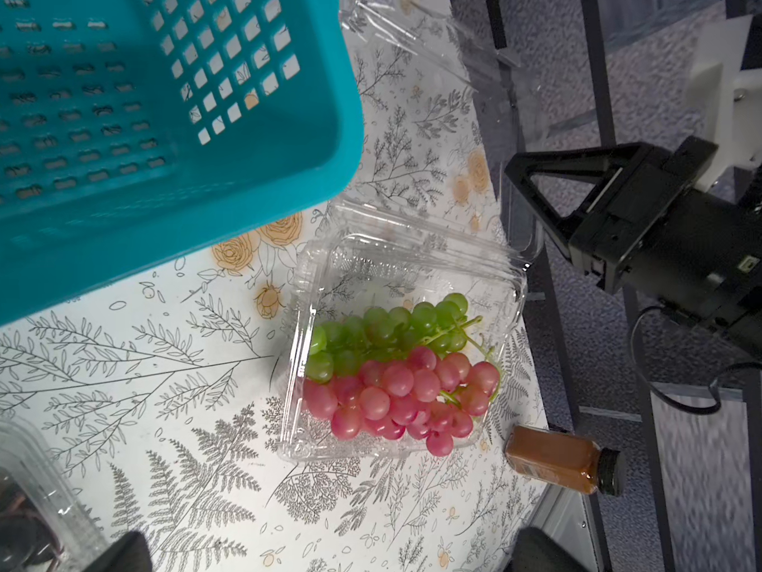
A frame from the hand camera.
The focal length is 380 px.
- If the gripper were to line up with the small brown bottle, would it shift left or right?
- right
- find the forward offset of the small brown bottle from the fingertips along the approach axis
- 23.3 centimetres
